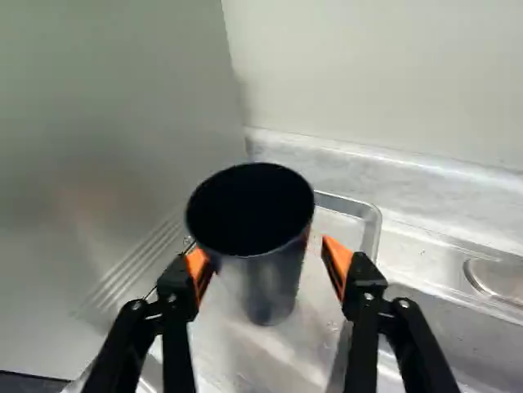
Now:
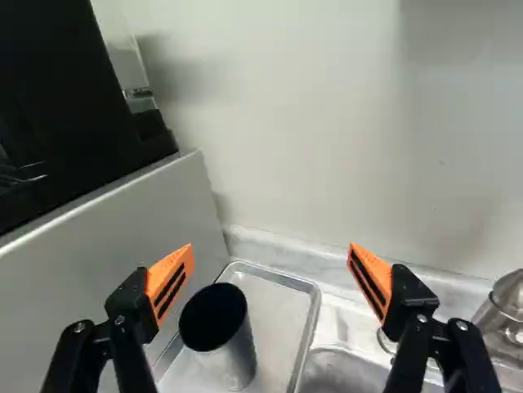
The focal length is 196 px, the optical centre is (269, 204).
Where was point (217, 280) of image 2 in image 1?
hidden
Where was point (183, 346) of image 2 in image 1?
hidden
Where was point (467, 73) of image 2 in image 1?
out of view
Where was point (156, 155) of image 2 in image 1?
out of view
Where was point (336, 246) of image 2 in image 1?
[413, 151]
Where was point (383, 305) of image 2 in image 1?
on the gripper
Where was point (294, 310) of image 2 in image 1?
[342, 235]
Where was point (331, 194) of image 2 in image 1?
[436, 46]
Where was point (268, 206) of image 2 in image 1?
[314, 88]
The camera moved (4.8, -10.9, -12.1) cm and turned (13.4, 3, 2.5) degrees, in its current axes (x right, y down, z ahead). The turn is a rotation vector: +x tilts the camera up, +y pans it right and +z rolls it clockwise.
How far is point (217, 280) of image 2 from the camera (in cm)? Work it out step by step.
Same point in image 1: hidden, so can't triangulate
Estimated depth: about 46.2 cm
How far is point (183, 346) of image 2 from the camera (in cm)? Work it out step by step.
Same point in image 1: hidden, so can't triangulate
Estimated depth: about 37.7 cm
